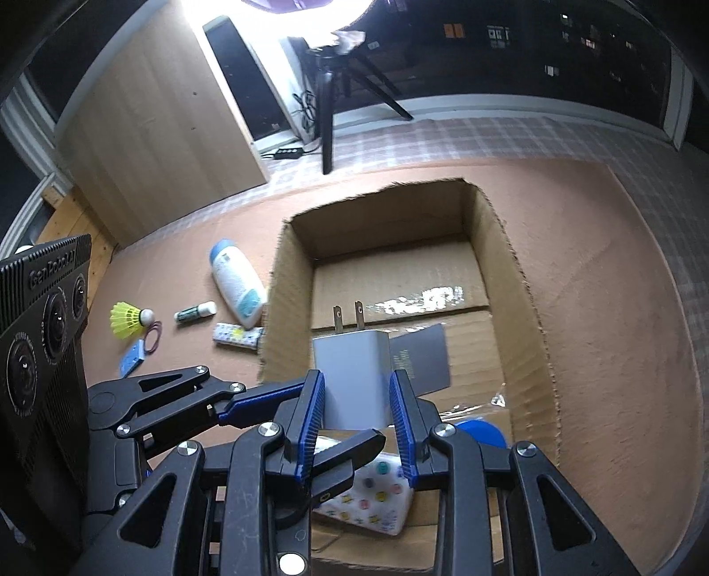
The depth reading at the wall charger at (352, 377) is 10.5 cm.
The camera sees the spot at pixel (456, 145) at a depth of 31.6 cm.
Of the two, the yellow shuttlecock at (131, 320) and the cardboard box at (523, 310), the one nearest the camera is the cardboard box.
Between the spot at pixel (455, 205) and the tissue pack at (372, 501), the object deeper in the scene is the spot at pixel (455, 205).
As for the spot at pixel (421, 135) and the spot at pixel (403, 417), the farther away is the spot at pixel (421, 135).
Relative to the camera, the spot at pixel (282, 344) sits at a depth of 19.4 cm.
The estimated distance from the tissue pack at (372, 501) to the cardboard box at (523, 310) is 14.6 cm.
